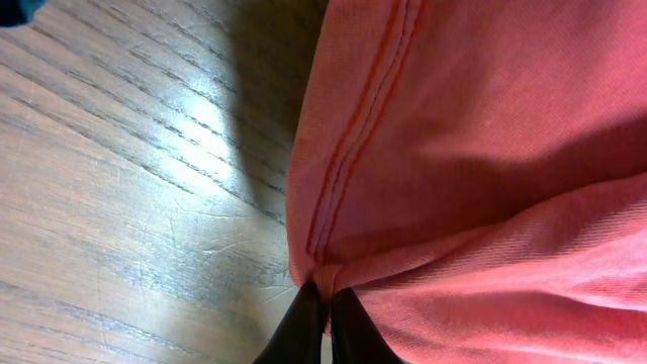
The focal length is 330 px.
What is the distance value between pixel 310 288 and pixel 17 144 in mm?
93

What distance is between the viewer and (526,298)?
0.390 feet

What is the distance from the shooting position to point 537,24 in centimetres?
7.9

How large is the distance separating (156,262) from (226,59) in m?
0.077

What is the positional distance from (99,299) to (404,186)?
0.121 metres

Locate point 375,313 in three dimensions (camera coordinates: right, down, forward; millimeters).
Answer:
(18, 47, 118)

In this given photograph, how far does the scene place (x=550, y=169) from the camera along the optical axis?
0.321 feet

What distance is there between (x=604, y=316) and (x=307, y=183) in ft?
0.415

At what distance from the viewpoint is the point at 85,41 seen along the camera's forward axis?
0.081 meters

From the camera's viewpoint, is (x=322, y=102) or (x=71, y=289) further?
(x=71, y=289)

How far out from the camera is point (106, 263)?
11.6cm

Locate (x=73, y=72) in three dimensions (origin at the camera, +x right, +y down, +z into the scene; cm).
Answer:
(-6.6, -2.9, 8.4)

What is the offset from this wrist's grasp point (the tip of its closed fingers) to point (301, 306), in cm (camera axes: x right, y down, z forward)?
(-0.4, -0.5, -2.0)

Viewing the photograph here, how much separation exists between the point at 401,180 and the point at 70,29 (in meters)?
0.094

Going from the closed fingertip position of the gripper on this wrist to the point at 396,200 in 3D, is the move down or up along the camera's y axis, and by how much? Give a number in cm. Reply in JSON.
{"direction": "up", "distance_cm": 2.8}

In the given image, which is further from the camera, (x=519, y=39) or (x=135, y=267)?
(x=135, y=267)

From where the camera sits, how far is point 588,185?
99mm

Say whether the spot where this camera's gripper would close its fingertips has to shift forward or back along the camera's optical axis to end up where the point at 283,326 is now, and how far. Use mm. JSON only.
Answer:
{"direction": "back", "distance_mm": 28}

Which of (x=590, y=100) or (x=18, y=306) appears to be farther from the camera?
(x=18, y=306)

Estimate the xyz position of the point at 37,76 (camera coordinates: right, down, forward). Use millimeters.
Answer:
(-75, -28, 85)

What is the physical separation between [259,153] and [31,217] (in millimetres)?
78

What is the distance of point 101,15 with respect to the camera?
0.079 meters

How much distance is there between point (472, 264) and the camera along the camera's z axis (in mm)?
103

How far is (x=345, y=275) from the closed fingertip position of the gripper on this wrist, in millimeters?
11

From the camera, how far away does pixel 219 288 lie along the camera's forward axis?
4.91 inches
